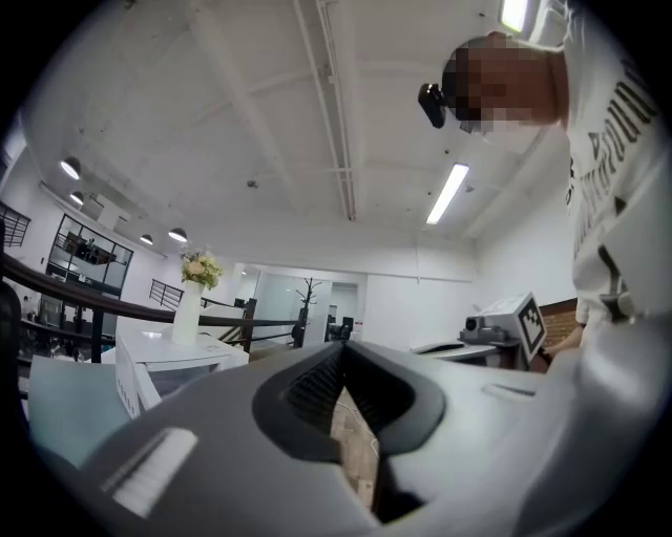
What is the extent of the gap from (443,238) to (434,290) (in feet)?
3.94

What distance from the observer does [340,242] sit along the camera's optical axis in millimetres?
3393

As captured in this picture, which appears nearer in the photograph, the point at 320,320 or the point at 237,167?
the point at 237,167

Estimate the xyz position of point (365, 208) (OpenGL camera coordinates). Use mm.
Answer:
(568, 1233, -3245)

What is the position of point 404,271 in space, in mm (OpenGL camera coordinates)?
(1333, -112, -3085)

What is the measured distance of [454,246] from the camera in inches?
121.42

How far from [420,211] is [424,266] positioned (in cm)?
115.6

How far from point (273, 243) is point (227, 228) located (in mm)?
1683

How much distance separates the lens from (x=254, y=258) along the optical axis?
3524mm

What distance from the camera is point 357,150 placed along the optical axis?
1.89 m

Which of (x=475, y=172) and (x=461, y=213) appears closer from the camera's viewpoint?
(x=475, y=172)

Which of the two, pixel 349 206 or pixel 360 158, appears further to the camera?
pixel 349 206

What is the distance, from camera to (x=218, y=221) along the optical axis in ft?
12.86

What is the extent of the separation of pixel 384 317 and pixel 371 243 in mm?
1540

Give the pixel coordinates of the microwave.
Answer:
[169,361]

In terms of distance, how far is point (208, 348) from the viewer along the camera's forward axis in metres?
0.45

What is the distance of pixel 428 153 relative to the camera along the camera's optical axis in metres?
1.81

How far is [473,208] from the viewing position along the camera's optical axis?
234.9 cm
